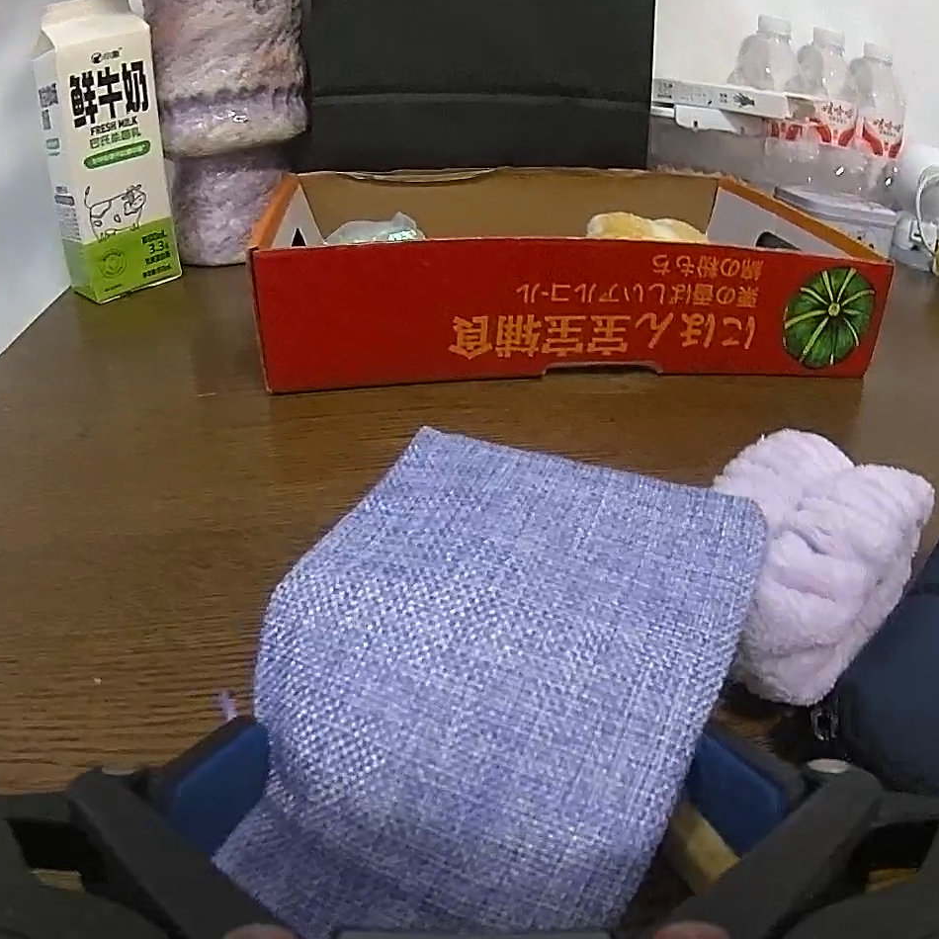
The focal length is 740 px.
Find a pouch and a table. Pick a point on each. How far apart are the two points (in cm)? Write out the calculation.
Pouch: at (511, 640), depth ≈ 14.3 cm
Table: at (16, 521), depth ≈ 25.5 cm
Offset in the image plane ≈ 19.4 cm
Depth offset = 25.5 - 14.3 = 11.2 cm
Straight-line distance = sqrt(offset in the image plane^2 + depth offset^2) = sqrt(19.4^2 + 11.2^2) = 22.4 cm
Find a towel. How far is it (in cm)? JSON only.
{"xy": [827, 560], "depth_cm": 16.9}
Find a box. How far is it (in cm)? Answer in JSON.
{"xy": [560, 313], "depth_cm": 32.2}
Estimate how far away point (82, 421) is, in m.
0.318
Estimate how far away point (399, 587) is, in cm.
14.9
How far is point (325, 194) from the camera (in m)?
0.469
